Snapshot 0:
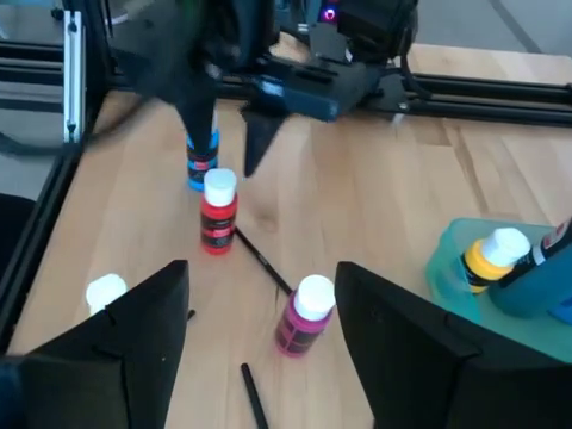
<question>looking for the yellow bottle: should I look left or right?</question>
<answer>right</answer>
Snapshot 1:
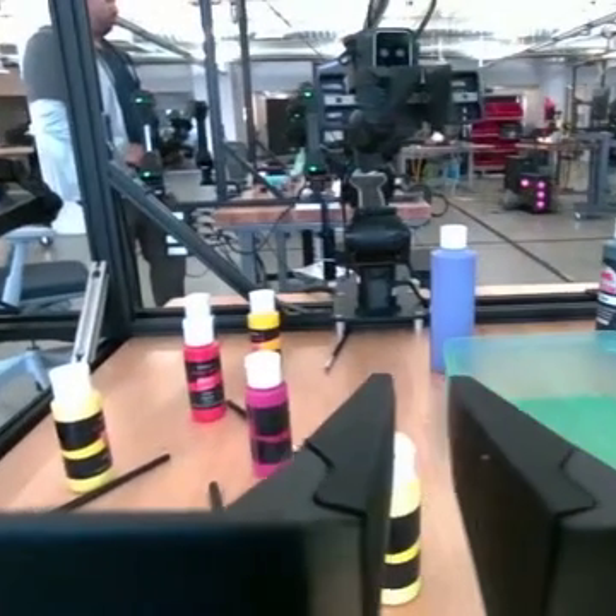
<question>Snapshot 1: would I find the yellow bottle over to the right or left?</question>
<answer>left</answer>
